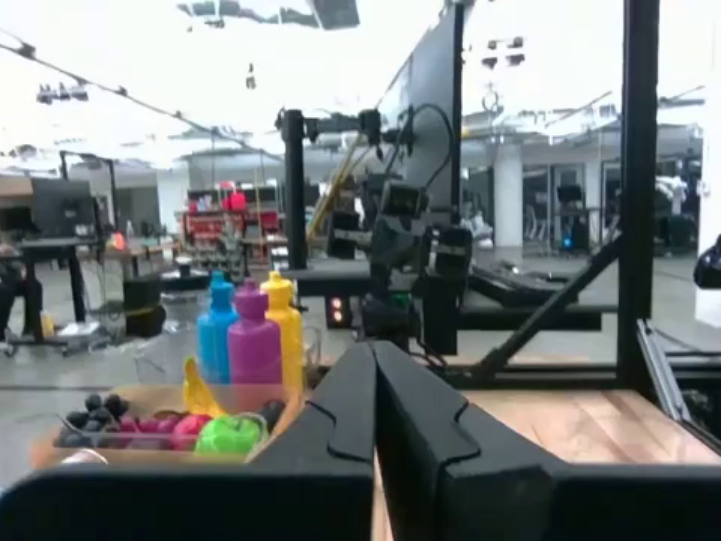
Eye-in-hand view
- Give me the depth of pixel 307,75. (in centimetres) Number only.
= 482.0
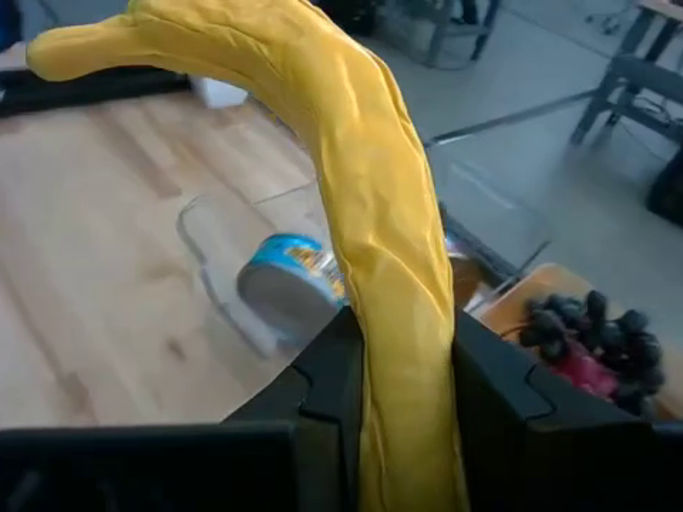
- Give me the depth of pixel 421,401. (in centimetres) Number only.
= 8.4
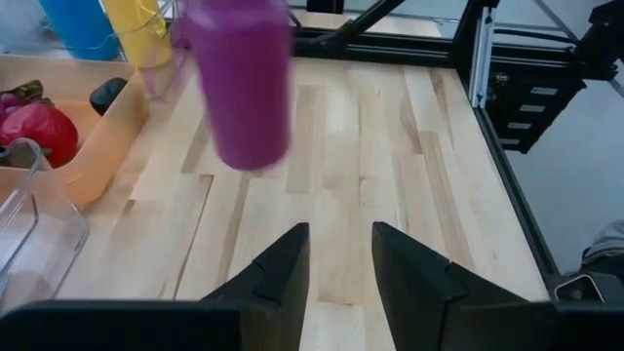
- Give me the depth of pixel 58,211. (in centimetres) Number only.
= 28.2
